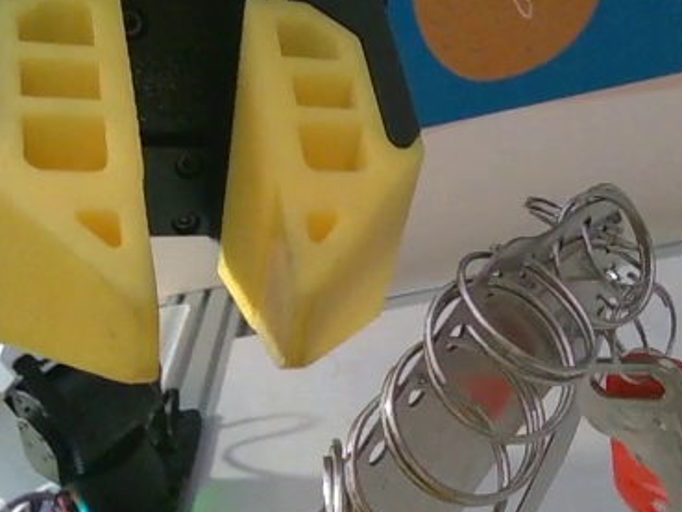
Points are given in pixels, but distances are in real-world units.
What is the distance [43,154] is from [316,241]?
0.127 ft

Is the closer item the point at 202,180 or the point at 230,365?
the point at 202,180

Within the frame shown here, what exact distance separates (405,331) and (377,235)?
1.767 feet

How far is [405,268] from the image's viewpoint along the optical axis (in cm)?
77.4

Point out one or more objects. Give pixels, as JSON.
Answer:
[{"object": "keyring", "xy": [492, 357]}]

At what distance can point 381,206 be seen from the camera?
4.14 inches

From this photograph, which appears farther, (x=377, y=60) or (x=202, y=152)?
(x=202, y=152)

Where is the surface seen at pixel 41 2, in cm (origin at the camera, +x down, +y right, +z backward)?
(-3.7, -4.4, -10.9)

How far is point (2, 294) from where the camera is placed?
0.313 feet

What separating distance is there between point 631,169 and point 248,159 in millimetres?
675

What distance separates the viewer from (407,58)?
0.668m

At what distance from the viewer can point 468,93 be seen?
0.683 metres

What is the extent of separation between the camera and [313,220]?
0.102 m

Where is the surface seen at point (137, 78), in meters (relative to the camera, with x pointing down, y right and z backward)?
(-0.035, -0.040, -0.145)

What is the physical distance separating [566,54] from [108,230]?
0.646 meters

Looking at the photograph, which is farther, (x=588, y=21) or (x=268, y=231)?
(x=588, y=21)

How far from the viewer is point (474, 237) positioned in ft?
2.488

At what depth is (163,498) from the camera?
489 millimetres
